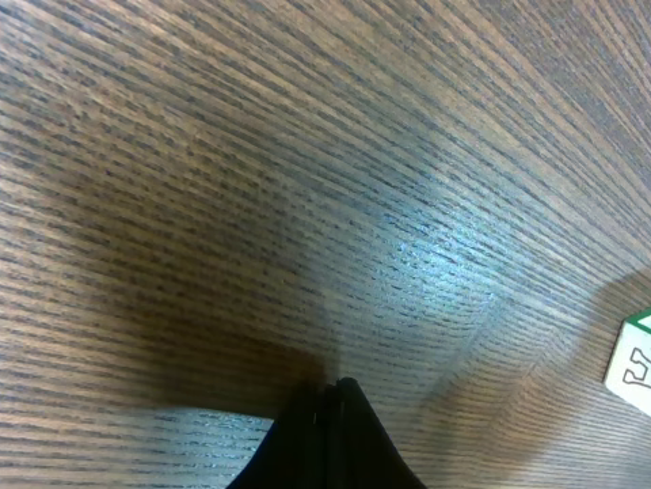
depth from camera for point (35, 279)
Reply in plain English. It's 64 mm away.
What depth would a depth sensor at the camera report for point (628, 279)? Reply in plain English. It's roughly 146 mm from the lens.
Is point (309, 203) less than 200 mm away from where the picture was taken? Yes
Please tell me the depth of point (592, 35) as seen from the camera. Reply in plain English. Its depth is about 95 mm.
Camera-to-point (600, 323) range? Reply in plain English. That's 148 mm.
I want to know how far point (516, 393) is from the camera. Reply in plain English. 140 mm, roughly.
